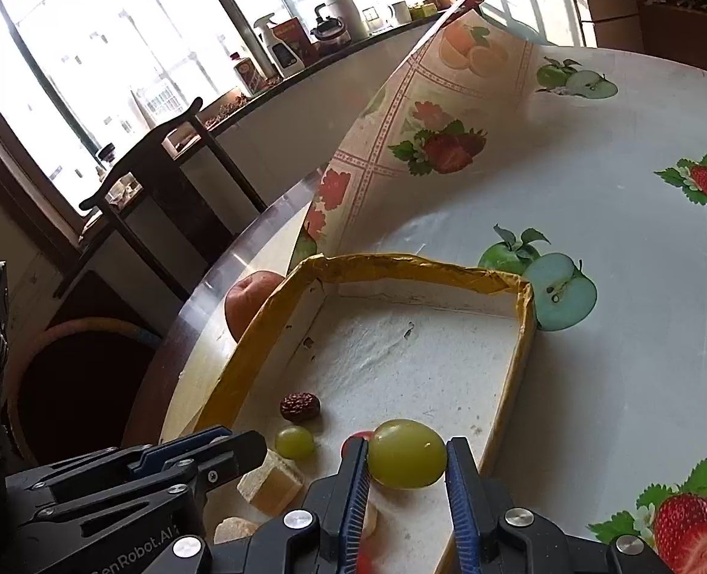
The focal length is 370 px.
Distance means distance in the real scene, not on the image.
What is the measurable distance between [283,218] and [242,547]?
1.835 ft

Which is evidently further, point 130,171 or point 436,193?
point 130,171

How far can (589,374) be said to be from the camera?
181 millimetres

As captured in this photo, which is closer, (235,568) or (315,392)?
(235,568)

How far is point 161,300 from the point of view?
42.75 inches

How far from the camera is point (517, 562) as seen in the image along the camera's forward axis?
0.181ft

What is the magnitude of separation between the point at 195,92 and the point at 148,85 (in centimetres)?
18.0

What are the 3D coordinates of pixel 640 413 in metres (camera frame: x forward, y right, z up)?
(0.150, 0.156, -0.063)

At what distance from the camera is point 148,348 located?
1.10 m

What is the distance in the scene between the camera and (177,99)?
108.0 centimetres

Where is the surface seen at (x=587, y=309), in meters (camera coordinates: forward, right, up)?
(0.204, 0.147, -0.009)

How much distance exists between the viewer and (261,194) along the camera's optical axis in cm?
120.1

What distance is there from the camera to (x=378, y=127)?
347mm

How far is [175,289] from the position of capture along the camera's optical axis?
104.9cm

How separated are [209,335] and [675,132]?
570 mm

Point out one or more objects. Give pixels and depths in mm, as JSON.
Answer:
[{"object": "large green grape", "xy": [406, 453], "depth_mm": 103}]

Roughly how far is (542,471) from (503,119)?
1.037 feet
